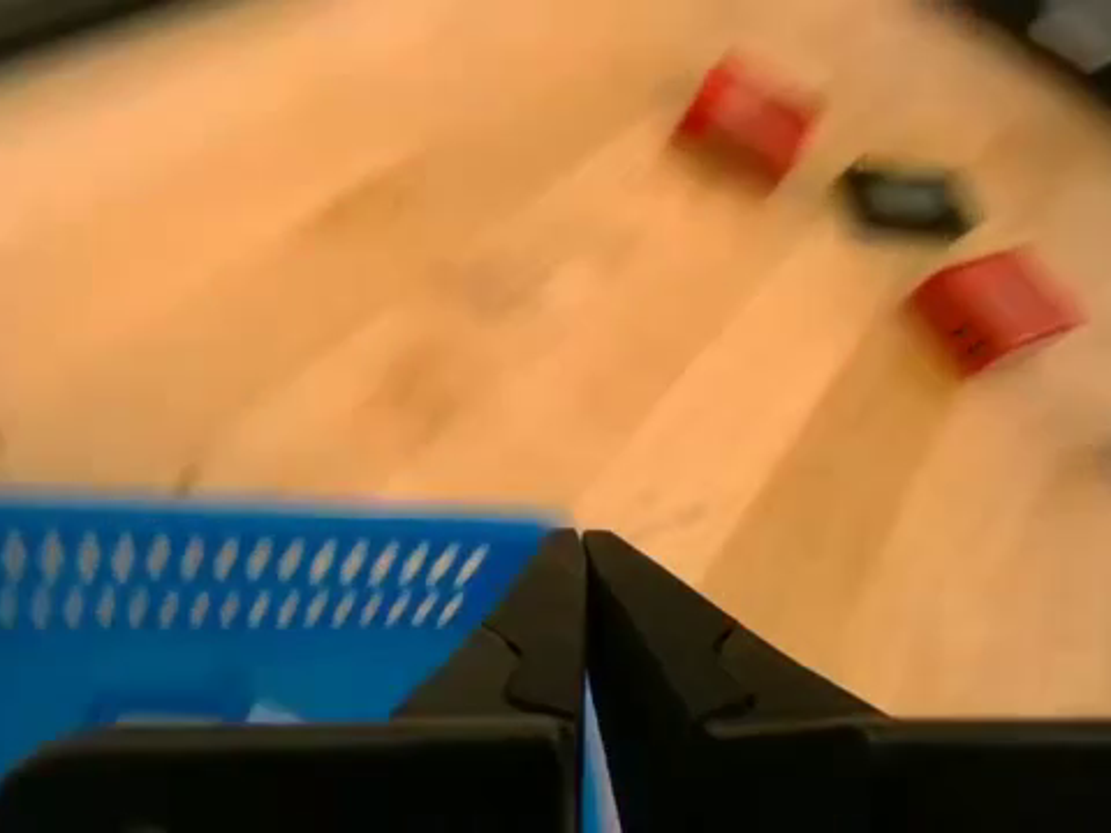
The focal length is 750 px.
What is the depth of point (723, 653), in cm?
6.8
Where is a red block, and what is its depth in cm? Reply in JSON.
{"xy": [991, 304], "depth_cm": 31.4}
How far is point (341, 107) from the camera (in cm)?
31.0
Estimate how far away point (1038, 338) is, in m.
0.32
